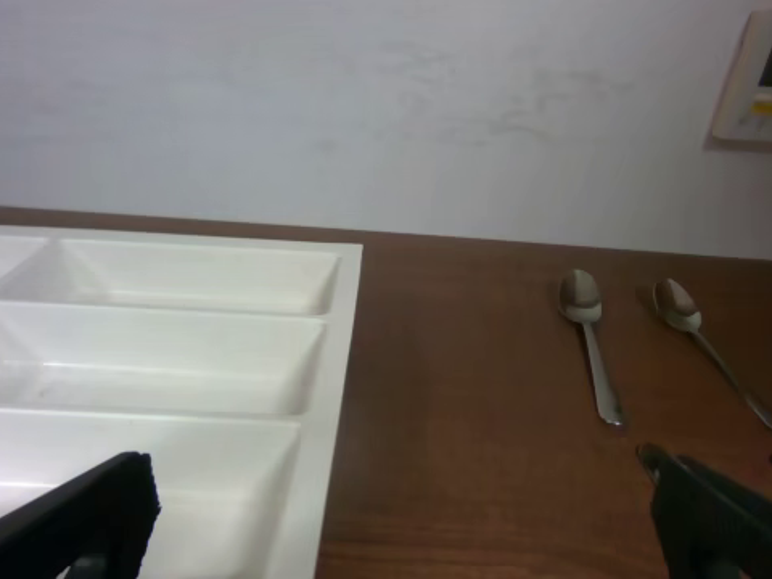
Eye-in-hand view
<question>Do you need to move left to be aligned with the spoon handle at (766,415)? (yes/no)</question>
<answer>no</answer>
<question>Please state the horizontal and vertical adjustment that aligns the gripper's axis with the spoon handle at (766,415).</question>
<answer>26.7 cm to the right / 17.1 cm down</answer>
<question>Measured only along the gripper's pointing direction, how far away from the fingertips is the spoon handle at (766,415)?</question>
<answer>about 23.5 cm</answer>
